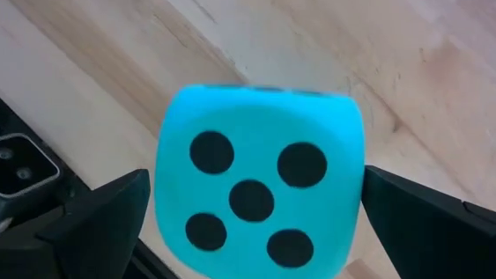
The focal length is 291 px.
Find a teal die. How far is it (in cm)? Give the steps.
Location: (257, 185)
Endpoints: (155, 180), (360, 196)
Apparent size = √((360 − 155)² + (196 − 180)²) = 206 px
Physical size ≈ 7.6 cm
Distance = focal length × physical size ÷ apparent size = 291 × 7.6 ÷ 206 = 10.7 cm
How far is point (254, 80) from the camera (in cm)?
17.9
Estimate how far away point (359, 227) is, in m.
0.182
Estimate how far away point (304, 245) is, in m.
0.107
